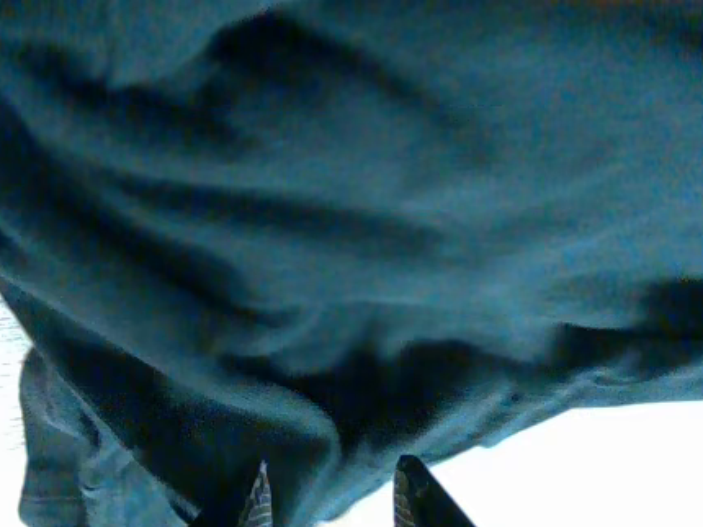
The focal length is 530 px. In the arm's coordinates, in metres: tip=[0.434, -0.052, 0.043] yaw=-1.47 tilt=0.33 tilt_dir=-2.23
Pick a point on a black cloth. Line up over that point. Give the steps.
Black cloth: pixel (362, 228)
Spot straight below the gripper: (291, 332)
Gap right in the image ≈ 0.018 m
Gap up in the image ≈ 0.021 m
Image right, in the arm's axes = (cos(yaw), sin(yaw)) = (cos(-1.47), sin(-1.47)) = (0.101, -0.995)
Image up, in the arm's axes = (-sin(yaw), cos(yaw)) = (0.995, 0.101)
Move = gap right × image right + gap up × image up = 0.018 × (0.101, -0.995) + 0.021 × (0.995, 0.101) = (0.023, -0.016) m
Target = tip + move = (0.434, -0.052) + (0.023, -0.016) = (0.457, -0.068) m
Distance to move = √(0.023² + (-0.016)²) = 0.028 m
Already lined up (within 0.02 m)? 0.028 ≥ 0.02, so no
